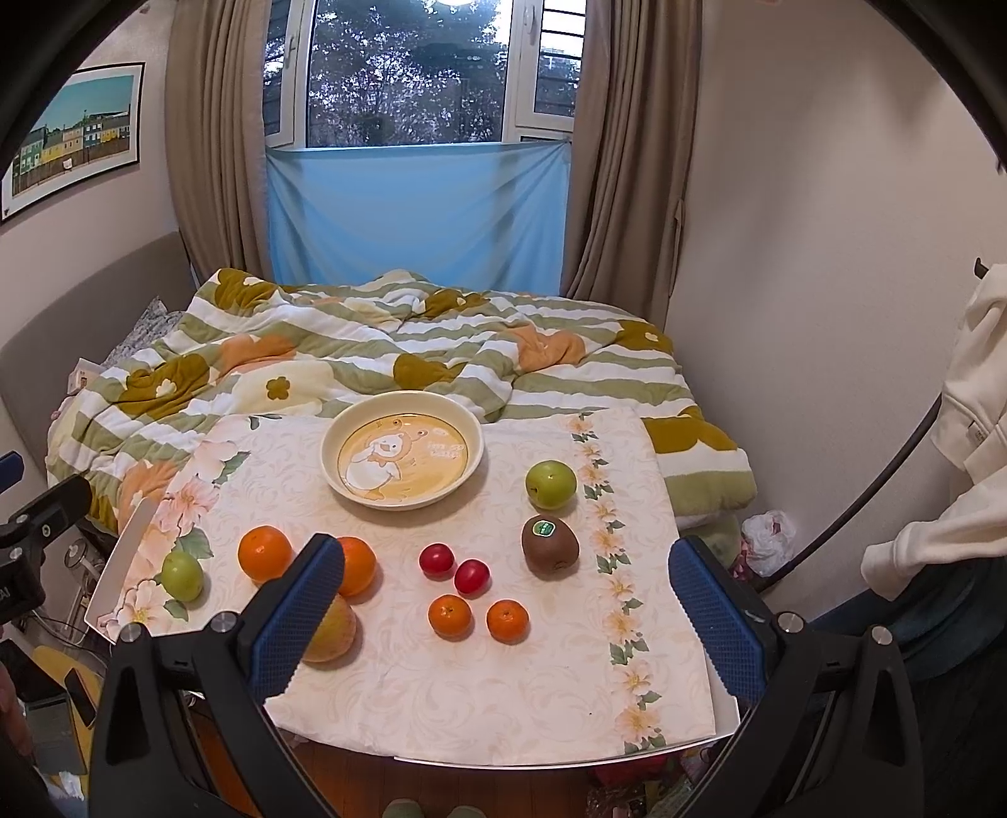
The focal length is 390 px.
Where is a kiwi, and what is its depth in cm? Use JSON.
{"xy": [549, 545], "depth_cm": 34.6}
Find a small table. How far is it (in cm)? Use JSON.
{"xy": [724, 718], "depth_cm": 23.3}
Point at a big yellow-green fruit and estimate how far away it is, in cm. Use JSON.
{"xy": [331, 630], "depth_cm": 25.7}
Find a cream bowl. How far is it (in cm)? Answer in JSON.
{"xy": [401, 457], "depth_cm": 46.7}
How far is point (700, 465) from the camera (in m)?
0.628
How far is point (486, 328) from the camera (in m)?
1.131
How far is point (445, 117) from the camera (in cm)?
115.7
